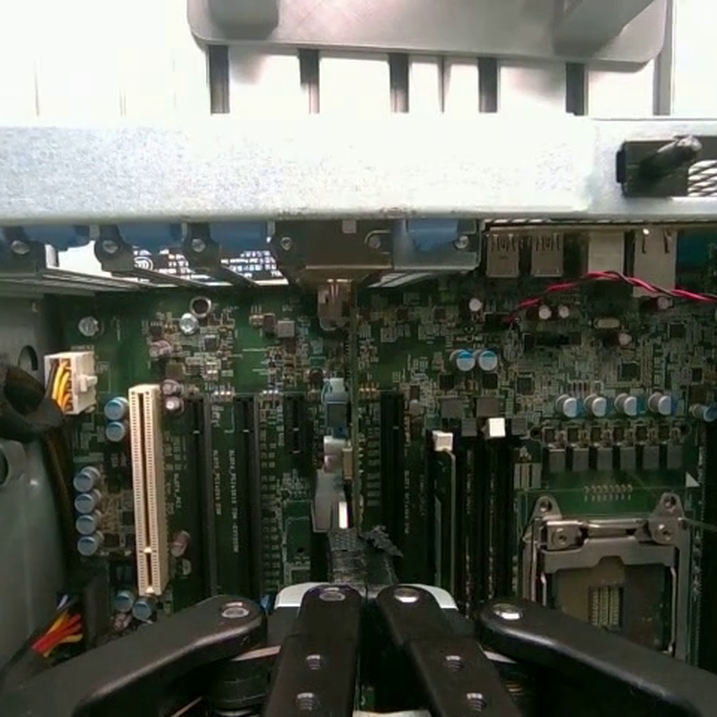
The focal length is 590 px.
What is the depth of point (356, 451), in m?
0.18
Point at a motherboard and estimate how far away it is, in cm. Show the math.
Position in the image: (502, 417)
Endpoints: (95, 402), (705, 445)
Size in the image = sqrt((705 - 95)^2 + (445 - 402)^2) = 612 px
Actual size ≈ 26.3 cm
Distance = focal length * actual size / size in the image = 590 * 26.3 / 612 = 25.4 cm
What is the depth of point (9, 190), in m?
0.09
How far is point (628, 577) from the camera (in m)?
0.26
